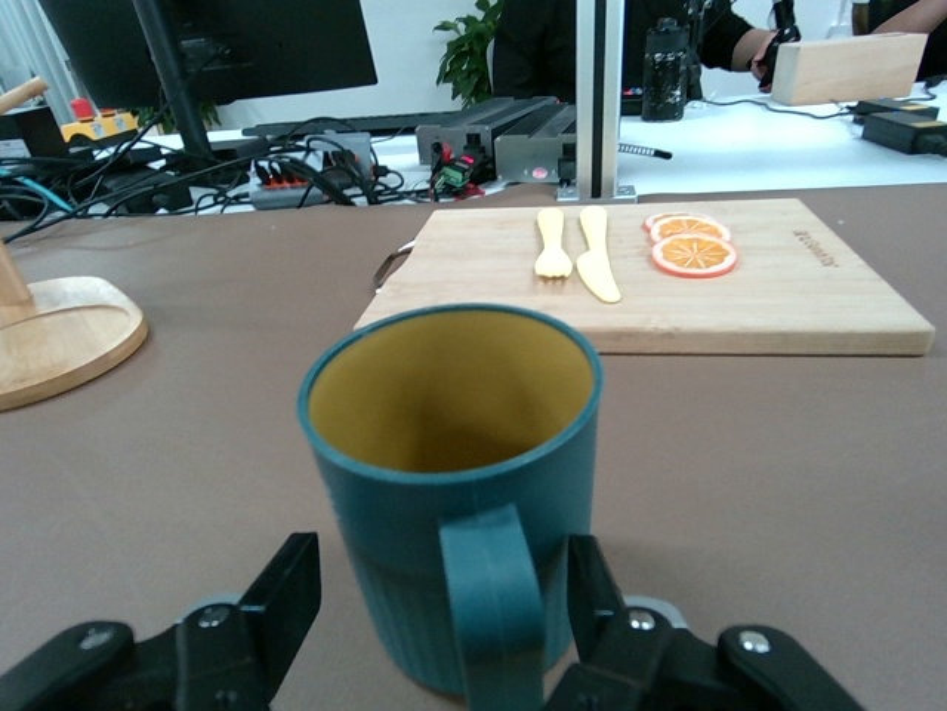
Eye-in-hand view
Find: distance between gripper tips and the cup at (449, 415). Give it in cm. Roughly is fine. -> 6
Depth to the small handle at (497, 615), please. Give it in cm. Roughly is fine. -> 11
Is the small handle at (497, 615) right of the gripper or left of it? -> right
